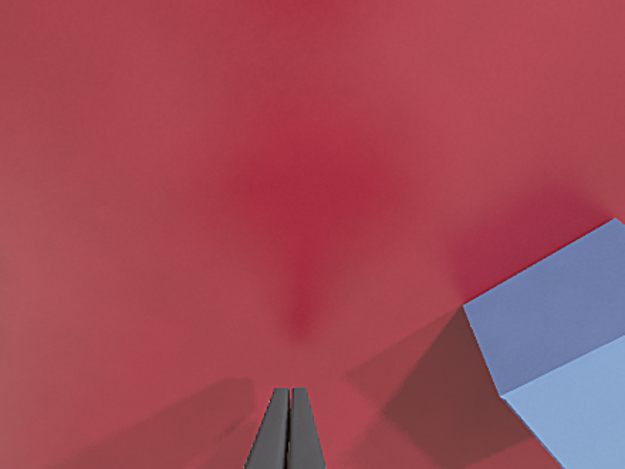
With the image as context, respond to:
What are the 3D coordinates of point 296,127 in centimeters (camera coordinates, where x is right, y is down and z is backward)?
(-0.4, -2.6, -11.6)

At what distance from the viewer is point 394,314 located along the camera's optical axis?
0.470 feet

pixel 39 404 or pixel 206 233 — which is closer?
pixel 206 233

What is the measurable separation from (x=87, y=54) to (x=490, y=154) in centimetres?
9.8

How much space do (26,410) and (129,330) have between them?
0.056 m

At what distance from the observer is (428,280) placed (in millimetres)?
137

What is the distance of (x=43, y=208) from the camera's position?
0.129 m

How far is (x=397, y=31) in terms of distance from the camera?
4.15 inches

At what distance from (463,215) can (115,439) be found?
144 mm

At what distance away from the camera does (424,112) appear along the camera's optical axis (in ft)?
0.374

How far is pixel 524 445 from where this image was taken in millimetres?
171

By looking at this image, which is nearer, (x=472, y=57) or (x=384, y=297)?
(x=472, y=57)

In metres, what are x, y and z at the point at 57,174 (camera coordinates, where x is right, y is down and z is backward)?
(-0.065, -0.015, -0.124)

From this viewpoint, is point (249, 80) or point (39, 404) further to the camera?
point (39, 404)

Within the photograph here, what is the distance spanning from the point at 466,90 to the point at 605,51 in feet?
0.102

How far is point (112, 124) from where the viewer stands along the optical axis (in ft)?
0.385

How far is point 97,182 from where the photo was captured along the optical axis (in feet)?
0.410
